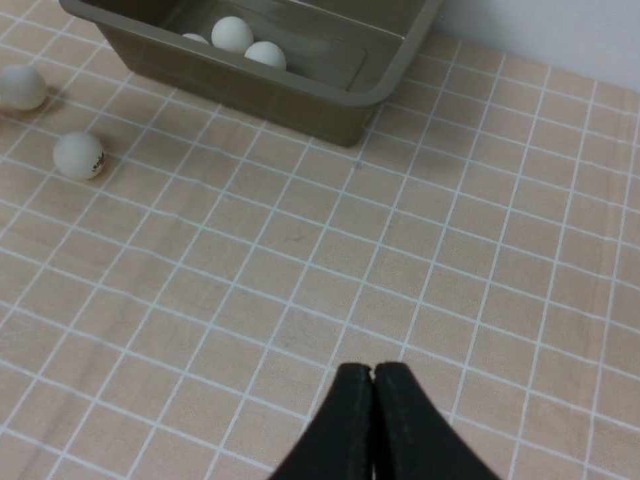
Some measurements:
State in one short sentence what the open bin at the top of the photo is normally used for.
It is normally used for holding or storing things.
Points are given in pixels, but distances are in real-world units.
The spot at (458, 68) is how far from the spot at (71, 45)? Tell me briefly.
It's about 0.392 metres.
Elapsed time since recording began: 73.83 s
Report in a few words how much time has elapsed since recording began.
73.83 seconds
How far would I have to move to get from the spot at (253, 37) to the ball seen at (78, 155) in a straight line? Tell me briefly.
Roughly 0.230 metres.
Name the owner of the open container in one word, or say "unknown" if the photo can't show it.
Unknown
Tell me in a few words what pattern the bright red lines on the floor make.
The lines are white, forming a grid.
